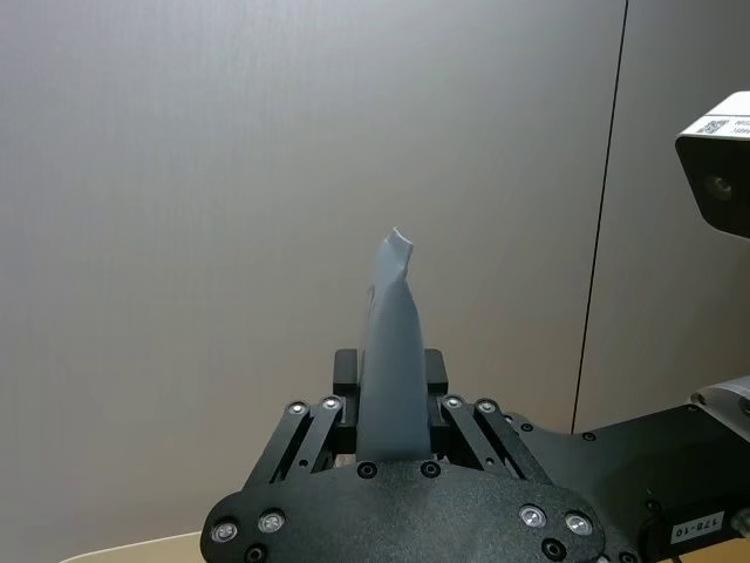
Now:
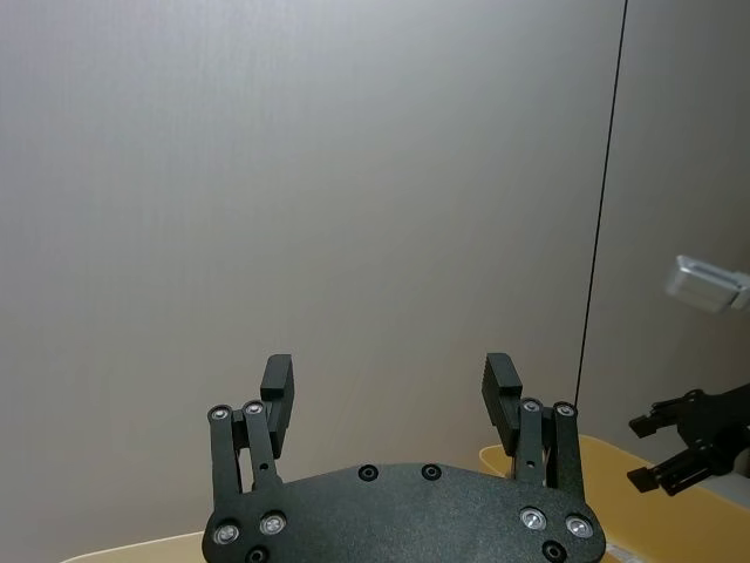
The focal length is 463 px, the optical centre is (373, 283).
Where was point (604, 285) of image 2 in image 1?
[604, 285]
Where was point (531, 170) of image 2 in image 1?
[532, 171]
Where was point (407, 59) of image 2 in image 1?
[408, 59]
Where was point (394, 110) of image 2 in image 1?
[395, 111]
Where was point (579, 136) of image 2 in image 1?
[580, 137]
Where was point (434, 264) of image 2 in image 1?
[434, 264]
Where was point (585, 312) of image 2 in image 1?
[585, 312]
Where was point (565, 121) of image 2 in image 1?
[566, 121]
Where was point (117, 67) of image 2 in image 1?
[119, 68]
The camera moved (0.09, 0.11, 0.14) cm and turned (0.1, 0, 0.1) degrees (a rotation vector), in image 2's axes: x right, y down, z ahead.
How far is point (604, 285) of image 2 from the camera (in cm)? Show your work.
Same point in image 1: (604, 285)
Lens distortion: small
With the camera's turn undone = (604, 285) rotated by (-0.1, 0, -0.1) degrees = (604, 285)
Parallax in x = 604 - 604 = 0 px, too small to triangulate
Depth by eye: about 62.4 cm
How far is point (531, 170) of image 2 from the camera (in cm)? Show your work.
Same point in image 1: (532, 171)
Lens distortion: small
With the camera's turn undone = (532, 171) rotated by (-0.1, 0, -0.1) degrees = (532, 172)
Parallax in y = 172 - 170 = 2 px, too small to triangulate
Depth by eye: about 55.0 cm
